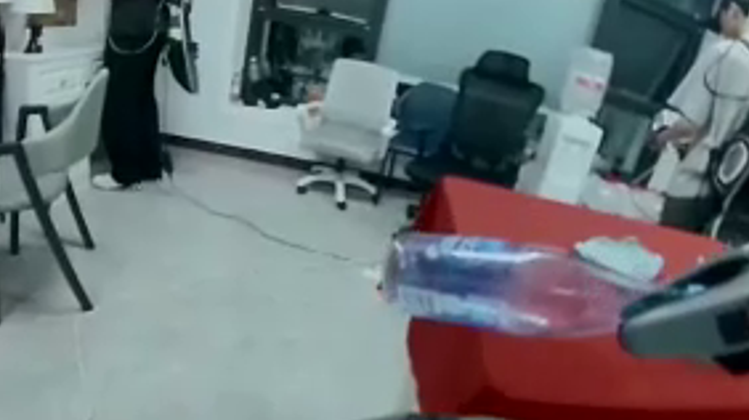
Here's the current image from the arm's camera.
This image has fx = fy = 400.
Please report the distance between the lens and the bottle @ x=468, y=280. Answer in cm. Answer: 26.9 cm.
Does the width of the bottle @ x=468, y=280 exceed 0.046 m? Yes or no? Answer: Yes.
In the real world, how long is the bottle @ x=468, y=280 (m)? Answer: 0.174 m.
